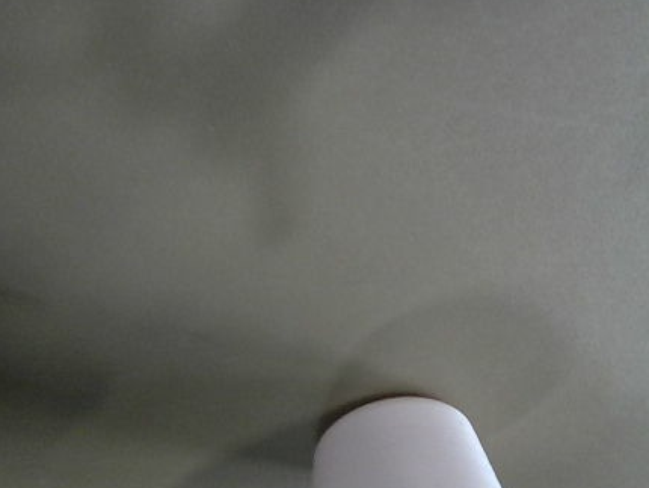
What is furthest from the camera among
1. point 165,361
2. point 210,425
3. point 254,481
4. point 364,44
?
point 254,481

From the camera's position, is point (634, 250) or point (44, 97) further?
point (634, 250)

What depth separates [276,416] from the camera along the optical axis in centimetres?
23.8

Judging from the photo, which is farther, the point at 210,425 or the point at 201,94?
the point at 210,425

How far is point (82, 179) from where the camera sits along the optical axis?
169 mm

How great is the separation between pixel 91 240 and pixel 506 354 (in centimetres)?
13.3

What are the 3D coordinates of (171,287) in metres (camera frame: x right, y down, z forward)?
(-0.041, 0.012, 0.195)

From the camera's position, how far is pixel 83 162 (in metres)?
0.17

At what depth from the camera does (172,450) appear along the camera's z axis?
24.4 cm

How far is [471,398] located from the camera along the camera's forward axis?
243mm

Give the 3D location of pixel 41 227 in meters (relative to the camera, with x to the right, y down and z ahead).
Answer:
(-0.069, -0.004, 0.177)

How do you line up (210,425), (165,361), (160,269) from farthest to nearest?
(210,425)
(165,361)
(160,269)

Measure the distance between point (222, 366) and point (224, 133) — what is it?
0.273 feet

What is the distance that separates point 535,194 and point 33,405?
16.2 cm

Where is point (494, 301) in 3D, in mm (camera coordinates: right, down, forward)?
(52, 18, 211)

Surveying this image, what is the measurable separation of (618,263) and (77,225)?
0.501ft

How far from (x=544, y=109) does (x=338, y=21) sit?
56mm

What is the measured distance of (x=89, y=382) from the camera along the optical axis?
21.6 cm

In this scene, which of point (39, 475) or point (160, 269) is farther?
point (39, 475)

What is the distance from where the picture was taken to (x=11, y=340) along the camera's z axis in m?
0.20

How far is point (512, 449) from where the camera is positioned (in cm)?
26.8

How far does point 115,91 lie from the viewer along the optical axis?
0.508 ft

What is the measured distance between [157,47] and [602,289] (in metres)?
0.15
